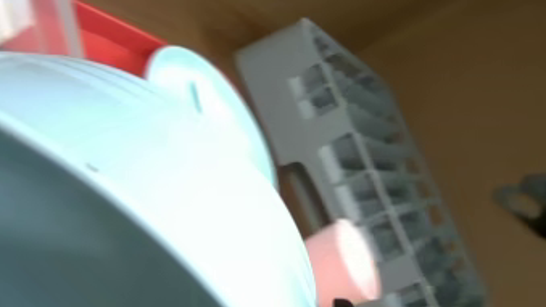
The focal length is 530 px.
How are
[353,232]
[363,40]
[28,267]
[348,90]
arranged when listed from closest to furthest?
[28,267] < [353,232] < [348,90] < [363,40]

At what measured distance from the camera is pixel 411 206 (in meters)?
1.009

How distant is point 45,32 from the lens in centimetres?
23.2

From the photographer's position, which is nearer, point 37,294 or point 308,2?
point 37,294

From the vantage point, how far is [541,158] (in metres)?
0.972

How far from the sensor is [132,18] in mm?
492

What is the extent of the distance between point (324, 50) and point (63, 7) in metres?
0.565

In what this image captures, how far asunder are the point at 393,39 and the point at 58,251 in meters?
1.041

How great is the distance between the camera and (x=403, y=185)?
1021mm

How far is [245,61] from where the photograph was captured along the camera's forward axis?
66.8 centimetres

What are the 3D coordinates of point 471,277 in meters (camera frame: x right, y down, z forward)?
(0.397, 0.248, 1.017)

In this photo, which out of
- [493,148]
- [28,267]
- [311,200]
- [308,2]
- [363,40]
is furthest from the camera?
[363,40]

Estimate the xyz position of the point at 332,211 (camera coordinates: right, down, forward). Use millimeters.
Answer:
(71, 68, 611)

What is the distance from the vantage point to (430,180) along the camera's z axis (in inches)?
40.79

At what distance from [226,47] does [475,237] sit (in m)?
0.661

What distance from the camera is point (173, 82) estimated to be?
48.5 centimetres

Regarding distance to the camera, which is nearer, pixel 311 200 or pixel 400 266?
pixel 400 266

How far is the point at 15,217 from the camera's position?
0.437 ft

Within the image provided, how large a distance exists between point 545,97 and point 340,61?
0.442 metres

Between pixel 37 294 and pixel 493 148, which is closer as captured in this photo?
pixel 37 294

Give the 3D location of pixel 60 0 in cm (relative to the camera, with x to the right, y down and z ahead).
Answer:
(-9.2, -6.7, 23.6)

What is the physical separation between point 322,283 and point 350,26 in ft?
2.306

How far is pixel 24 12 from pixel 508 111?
3.145ft
